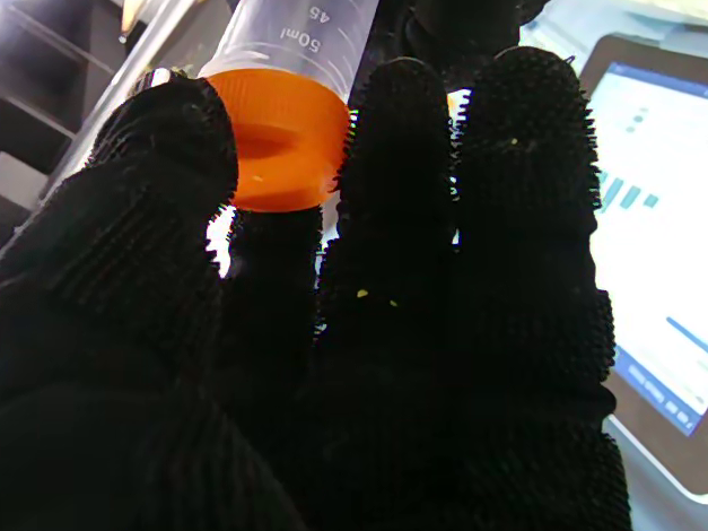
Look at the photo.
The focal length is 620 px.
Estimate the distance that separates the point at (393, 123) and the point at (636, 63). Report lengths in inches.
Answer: 31
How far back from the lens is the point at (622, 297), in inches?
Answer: 27
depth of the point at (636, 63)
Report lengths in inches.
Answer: 32
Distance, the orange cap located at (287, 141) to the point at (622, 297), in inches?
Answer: 25
